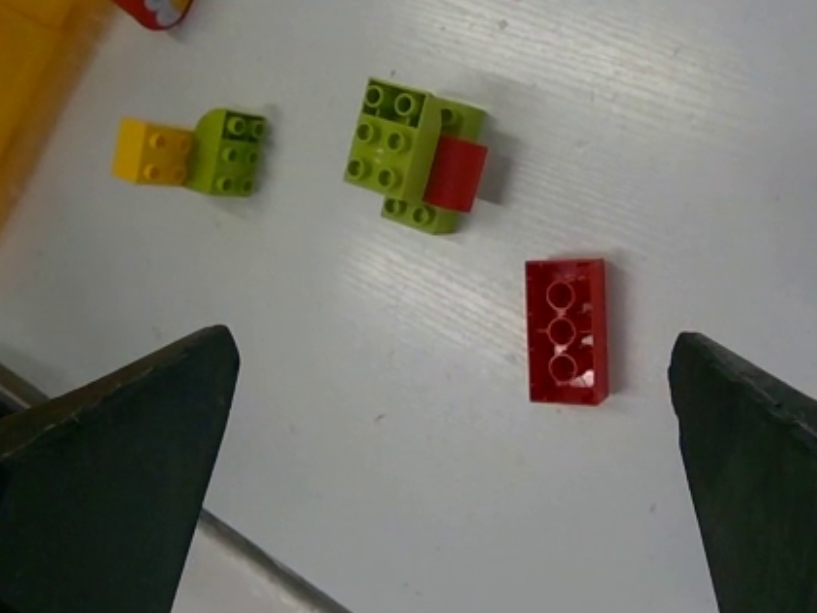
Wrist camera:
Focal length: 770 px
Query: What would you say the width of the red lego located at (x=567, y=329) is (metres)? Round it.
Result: 0.04
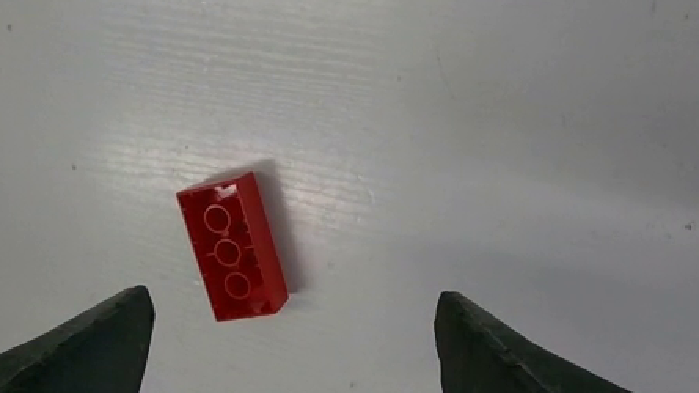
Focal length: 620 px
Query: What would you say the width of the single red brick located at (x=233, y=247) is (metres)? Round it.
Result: 0.04
